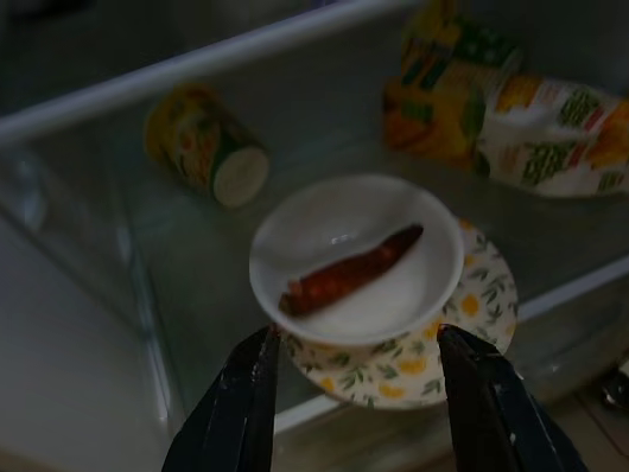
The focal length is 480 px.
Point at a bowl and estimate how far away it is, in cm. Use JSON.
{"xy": [334, 219], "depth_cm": 29.5}
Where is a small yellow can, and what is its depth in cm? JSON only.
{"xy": [191, 135], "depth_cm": 29.1}
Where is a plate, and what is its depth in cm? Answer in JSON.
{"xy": [394, 374], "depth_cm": 25.5}
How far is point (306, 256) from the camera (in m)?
0.293
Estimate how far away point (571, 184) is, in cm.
27.6
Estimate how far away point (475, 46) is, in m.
0.292
